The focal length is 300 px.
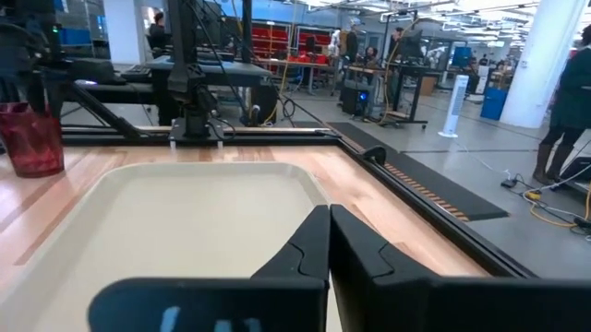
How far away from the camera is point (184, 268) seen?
324 millimetres

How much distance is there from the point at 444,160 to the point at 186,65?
343.5cm

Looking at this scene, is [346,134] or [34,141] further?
[346,134]

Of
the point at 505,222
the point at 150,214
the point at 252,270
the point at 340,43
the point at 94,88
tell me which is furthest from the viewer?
the point at 340,43

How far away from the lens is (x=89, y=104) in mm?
616

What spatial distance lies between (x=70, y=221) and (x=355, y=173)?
19.05 inches

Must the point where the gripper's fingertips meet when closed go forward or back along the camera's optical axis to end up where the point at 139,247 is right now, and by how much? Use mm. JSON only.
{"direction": "forward", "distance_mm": 242}

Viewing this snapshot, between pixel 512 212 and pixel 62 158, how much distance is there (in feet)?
9.484

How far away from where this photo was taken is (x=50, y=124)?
488 millimetres

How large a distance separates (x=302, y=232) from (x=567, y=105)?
371.7 cm

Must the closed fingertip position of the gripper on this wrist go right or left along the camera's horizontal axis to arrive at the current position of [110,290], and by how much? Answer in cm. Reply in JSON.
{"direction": "left", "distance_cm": 3.3}

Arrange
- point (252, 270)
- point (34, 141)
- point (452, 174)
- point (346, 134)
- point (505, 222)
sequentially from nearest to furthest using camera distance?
point (252, 270)
point (34, 141)
point (505, 222)
point (452, 174)
point (346, 134)

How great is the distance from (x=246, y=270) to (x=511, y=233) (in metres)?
2.400

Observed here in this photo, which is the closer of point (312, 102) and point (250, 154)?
point (250, 154)

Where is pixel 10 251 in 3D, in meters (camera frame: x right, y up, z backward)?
(-0.317, -0.092, -0.328)

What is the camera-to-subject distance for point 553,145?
299.5 cm

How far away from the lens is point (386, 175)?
23.82 inches

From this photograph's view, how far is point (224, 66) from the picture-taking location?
1141 millimetres

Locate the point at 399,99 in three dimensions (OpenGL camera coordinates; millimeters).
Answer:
(1659, 1128, -4944)

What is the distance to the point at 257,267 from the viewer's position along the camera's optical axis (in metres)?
0.335

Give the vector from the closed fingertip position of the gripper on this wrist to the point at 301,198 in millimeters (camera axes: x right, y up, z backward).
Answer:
(-6, -34, -392)

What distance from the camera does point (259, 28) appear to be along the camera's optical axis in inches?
196.93

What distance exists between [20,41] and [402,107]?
534.6 centimetres

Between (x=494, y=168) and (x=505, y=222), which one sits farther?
(x=494, y=168)

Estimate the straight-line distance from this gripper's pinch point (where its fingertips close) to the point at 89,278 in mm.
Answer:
307

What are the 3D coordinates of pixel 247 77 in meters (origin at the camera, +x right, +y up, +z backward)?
(-0.194, 0.336, -1.125)

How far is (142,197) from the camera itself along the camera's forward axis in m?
0.461
